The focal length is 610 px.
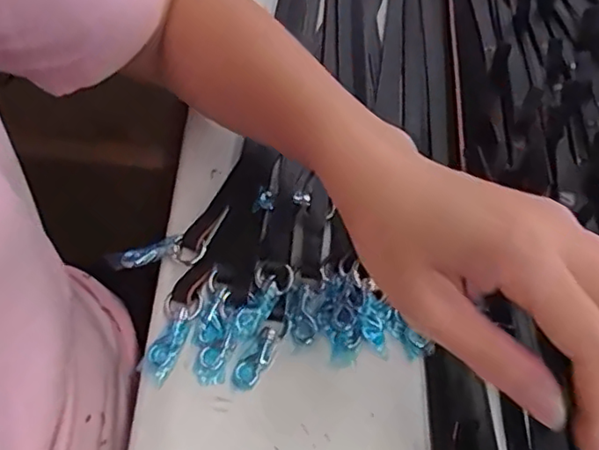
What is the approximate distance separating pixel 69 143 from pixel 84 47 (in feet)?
1.510

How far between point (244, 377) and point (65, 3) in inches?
8.81

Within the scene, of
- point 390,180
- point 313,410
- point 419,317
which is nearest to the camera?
point 419,317

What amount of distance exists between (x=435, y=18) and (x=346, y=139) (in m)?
0.307

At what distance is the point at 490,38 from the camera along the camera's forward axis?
1.625 ft

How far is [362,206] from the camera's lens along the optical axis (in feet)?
0.890

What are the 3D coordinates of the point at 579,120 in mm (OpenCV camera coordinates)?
(211, -79, 452)

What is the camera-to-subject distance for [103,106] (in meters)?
0.759

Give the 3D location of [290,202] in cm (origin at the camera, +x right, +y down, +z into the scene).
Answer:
(-0.6, -1.5, 40.4)

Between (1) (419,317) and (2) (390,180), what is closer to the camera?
(1) (419,317)

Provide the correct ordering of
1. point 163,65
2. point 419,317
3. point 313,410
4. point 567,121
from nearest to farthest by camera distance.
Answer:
point 419,317 < point 313,410 < point 163,65 < point 567,121

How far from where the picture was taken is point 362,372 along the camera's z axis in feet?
1.175

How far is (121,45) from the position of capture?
355 mm

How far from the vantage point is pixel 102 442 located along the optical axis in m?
0.391

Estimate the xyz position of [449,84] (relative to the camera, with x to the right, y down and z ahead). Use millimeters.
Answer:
(123, -115, 497)

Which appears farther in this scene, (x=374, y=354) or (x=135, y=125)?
(x=135, y=125)

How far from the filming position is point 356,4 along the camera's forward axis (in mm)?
555

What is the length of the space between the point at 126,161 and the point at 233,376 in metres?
0.576

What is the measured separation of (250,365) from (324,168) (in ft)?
0.420

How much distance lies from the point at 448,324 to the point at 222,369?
161 mm

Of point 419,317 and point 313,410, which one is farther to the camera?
point 313,410

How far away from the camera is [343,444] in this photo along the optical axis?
33.4cm

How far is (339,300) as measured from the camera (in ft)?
1.224
